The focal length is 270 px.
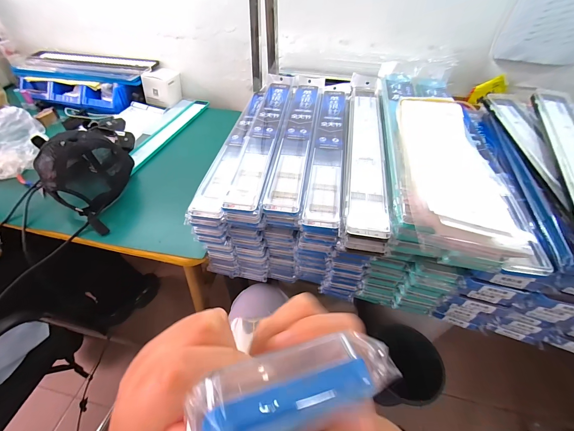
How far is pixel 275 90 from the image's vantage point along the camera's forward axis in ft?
2.12

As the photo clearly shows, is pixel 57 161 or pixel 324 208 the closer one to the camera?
pixel 324 208

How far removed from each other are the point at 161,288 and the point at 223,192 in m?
0.96

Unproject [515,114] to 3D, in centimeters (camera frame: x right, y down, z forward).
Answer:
(44.4, -19.7, 53.7)

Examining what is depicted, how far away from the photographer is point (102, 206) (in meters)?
0.56

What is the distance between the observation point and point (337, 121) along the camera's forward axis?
21.96 inches

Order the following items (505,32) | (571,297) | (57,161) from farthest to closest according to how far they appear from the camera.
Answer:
(505,32) → (57,161) → (571,297)

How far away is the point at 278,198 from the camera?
0.42 m

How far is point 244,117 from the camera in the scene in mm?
595

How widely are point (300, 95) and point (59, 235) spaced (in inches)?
25.00

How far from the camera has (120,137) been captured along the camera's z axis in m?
0.69

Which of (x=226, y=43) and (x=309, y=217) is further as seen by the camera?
(x=226, y=43)

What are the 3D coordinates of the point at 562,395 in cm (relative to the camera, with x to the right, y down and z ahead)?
(80.1, 52.4, 81.0)

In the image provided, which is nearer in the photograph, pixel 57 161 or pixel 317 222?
pixel 317 222

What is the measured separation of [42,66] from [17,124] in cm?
45.9

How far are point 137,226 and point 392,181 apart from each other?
630mm

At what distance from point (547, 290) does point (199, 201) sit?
49.7cm

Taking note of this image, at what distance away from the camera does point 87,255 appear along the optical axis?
42.17 inches

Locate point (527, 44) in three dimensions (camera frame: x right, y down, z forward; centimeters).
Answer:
(57.6, -40.9, 66.3)

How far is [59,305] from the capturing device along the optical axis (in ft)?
3.31

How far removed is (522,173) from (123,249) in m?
0.71

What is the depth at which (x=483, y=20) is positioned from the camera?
661mm

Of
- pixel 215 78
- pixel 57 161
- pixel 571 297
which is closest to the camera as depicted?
pixel 571 297
